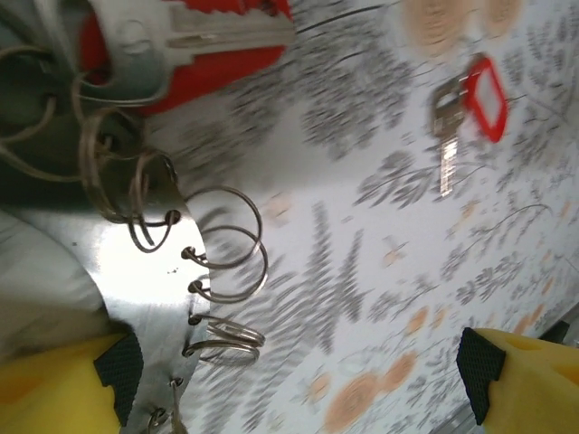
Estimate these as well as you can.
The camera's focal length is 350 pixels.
Q1. Assuming identical actual sizes, which would cover fewer pixels: the red-tagged key near <210, 72> or the red tag near <485, 99>?
A1. The red tag.

Q2. A rangefinder aimed at the red tag near <485, 99> accidentally measured the red-tagged key near <210, 72> instead. Is the resulting reading for the red tag near <485, 99> too high or too low?
A2. Too low.

Q3. To line the red-tagged key near <210, 72> up vertically with the red tag near <485, 99> in the picture, must the red-tagged key near <210, 72> slide to the left?
A3. No.

Q4. If the red-tagged key near <210, 72> were shoved sideways into the red tag near <485, 99>, which side of the red-tagged key near <210, 72> would take the hit, left or right, as the camera sees it?
A4. Right.

